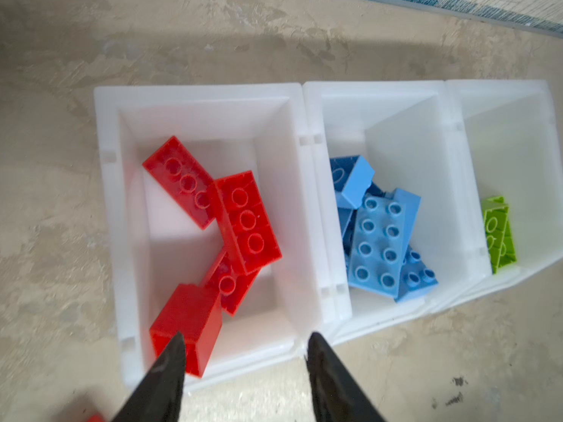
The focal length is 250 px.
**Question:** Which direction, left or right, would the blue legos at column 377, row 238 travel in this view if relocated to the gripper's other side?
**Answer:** Left.

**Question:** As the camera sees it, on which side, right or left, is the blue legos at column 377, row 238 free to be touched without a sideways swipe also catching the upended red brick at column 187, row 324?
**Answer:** Right.

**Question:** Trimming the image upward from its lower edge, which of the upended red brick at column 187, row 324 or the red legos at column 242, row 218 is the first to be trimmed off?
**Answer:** The upended red brick.

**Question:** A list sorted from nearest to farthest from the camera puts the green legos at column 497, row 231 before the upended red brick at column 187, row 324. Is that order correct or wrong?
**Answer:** Wrong.

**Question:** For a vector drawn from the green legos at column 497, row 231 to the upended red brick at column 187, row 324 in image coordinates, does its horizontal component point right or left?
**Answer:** Left.

